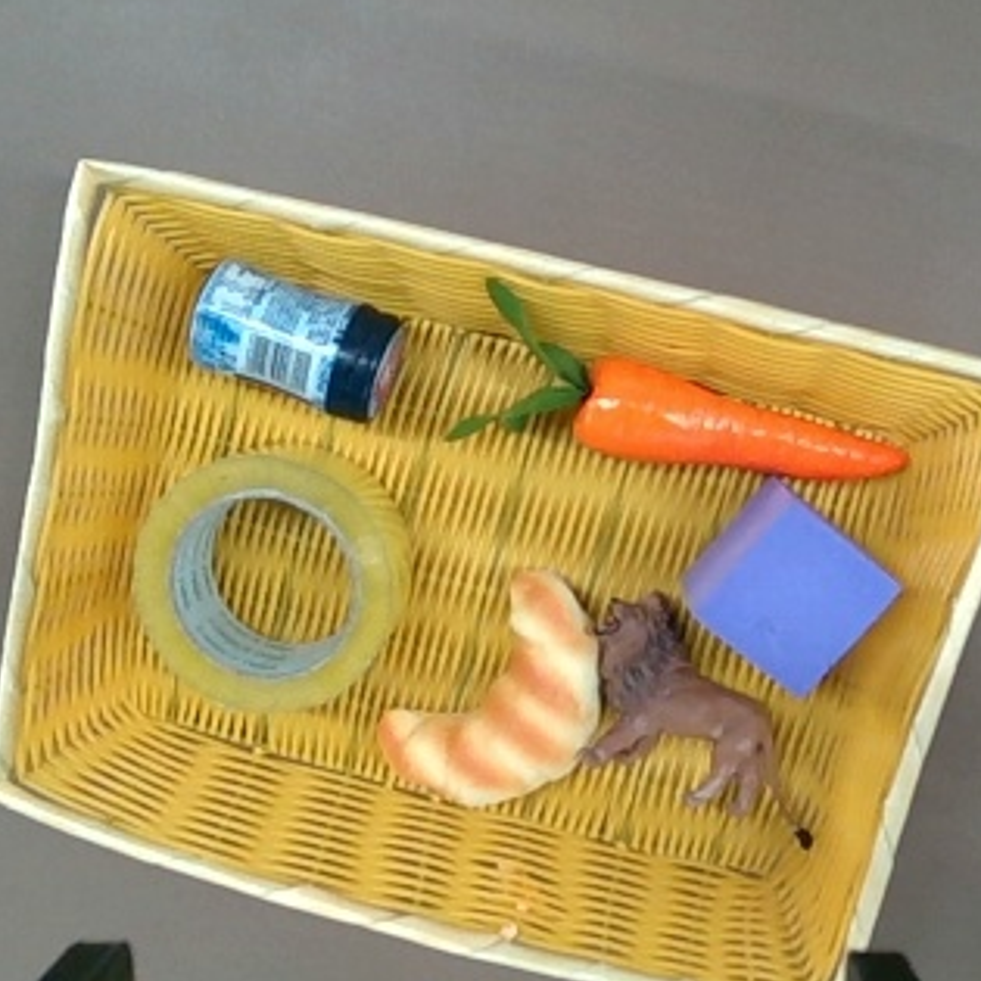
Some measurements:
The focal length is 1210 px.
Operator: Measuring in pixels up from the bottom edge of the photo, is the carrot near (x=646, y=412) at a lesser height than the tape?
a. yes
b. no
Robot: b.
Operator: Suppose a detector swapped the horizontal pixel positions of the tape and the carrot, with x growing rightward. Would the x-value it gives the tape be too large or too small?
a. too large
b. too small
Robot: a.
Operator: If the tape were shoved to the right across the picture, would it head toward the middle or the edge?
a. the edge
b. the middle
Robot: b.
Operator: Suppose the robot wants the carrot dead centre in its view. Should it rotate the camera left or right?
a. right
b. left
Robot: a.
